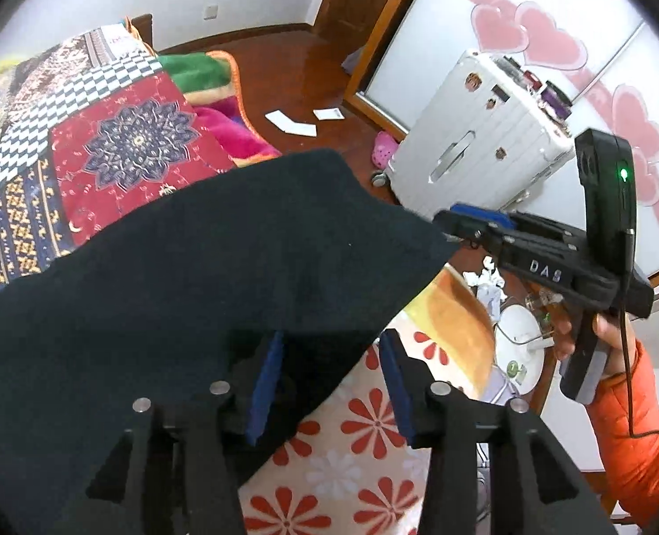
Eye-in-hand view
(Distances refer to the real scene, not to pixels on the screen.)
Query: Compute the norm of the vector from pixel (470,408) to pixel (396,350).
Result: 0.038 m
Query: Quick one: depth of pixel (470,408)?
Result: 0.064 m
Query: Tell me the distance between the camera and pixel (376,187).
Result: 0.991 m
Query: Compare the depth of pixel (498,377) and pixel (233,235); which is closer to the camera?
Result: Pixel (233,235)
